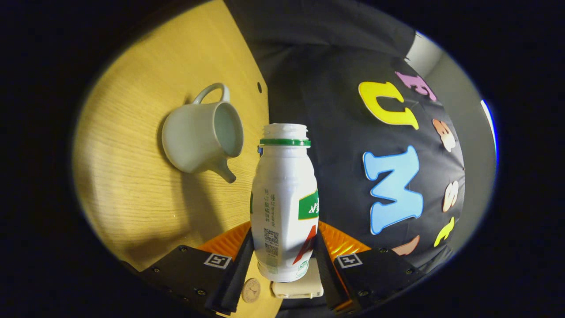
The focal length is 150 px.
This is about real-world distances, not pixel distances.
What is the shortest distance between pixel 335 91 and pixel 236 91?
1.493 ft

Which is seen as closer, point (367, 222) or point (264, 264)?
point (264, 264)

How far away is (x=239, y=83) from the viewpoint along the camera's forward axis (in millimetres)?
373

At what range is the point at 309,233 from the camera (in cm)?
9.4

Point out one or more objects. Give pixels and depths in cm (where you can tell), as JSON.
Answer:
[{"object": "round brown coaster", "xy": [250, 290]}, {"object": "wooden table", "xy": [132, 185]}, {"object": "white bottle", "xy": [284, 194], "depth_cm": 8.3}, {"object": "pale lidless teapot", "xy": [198, 132], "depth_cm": 11.7}, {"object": "beige block", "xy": [296, 288]}]

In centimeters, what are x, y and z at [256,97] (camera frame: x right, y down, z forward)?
(-11.1, -30.2, 51.5)

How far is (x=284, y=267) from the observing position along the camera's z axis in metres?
0.091

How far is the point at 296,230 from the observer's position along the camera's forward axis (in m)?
0.086

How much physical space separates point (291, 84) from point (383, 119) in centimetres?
46.9

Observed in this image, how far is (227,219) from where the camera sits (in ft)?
0.781

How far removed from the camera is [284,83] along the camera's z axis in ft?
1.959

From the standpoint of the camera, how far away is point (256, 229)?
9.5 cm

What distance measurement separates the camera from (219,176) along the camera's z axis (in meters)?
0.245

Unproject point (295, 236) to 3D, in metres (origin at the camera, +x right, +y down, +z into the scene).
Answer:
(0.008, 0.060, 0.087)

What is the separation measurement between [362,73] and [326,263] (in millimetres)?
867

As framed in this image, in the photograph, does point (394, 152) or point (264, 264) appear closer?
point (264, 264)

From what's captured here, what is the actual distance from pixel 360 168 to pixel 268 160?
1.559ft

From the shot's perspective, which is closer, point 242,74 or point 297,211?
point 297,211
